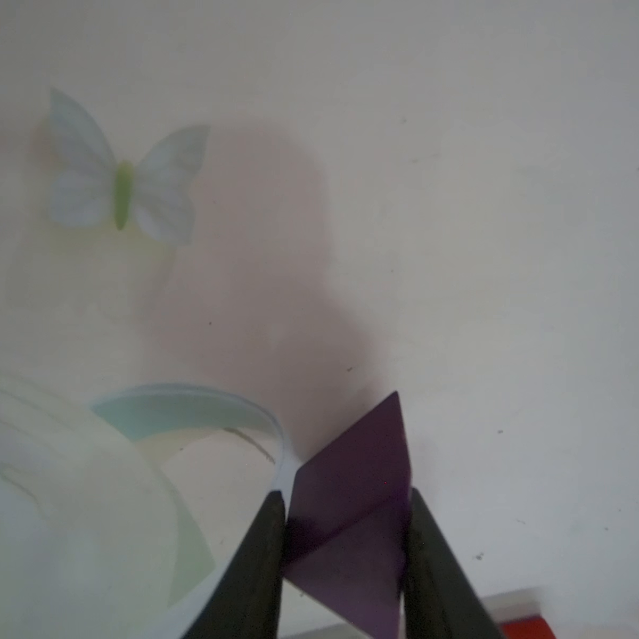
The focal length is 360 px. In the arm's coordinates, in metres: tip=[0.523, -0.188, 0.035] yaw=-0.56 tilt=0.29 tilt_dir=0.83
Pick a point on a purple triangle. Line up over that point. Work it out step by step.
Purple triangle: at (344, 560)
Going straight down, the gripper lands at: (345, 511)
Gap right in the picture ≈ -0.001 m
Gap up in the picture ≈ 0.002 m
Picture right, in the arm's axes = (cos(yaw), sin(yaw)) = (cos(-0.56), sin(-0.56)) = (0.847, -0.531)
Picture up, in the arm's axes = (-sin(yaw), cos(yaw)) = (0.531, 0.847)
Move = gap right × picture right + gap up × picture up = -0.001 × (0.847, -0.531) + 0.002 × (0.531, 0.847) = (0.000, 0.002) m
Goal = tip + move = (0.523, -0.188) + (0.000, 0.002) = (0.523, -0.186) m
Distance to move = √(0.000² + 0.002²) = 0.002 m
Lined up to begin with (within 0.02 m)? 0.002 < 0.02, so yes
